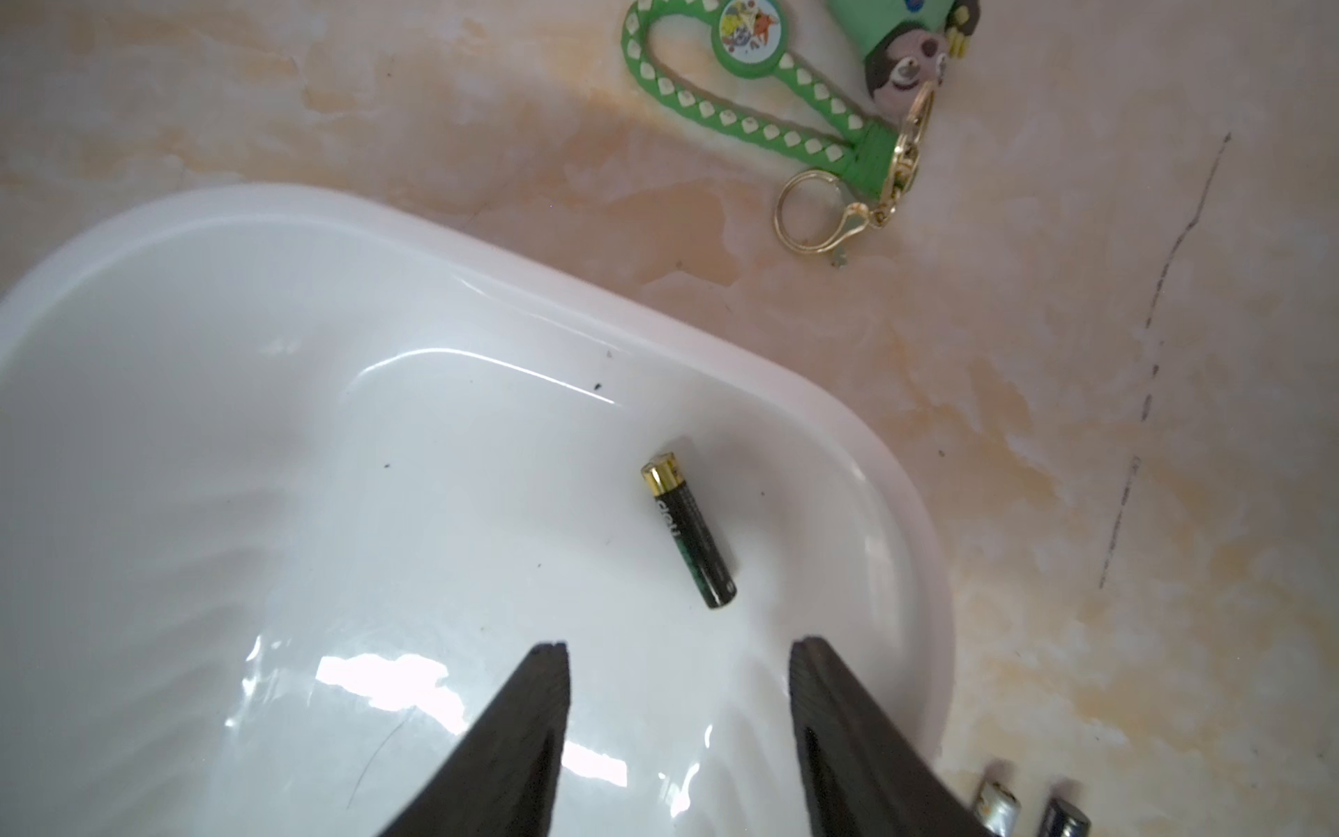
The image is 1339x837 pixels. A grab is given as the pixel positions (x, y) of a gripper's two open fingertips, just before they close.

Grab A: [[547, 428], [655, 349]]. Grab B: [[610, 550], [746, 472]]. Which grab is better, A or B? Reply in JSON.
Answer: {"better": "B", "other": "misses"}

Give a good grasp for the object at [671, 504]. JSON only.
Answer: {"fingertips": [[618, 577], [759, 490]]}

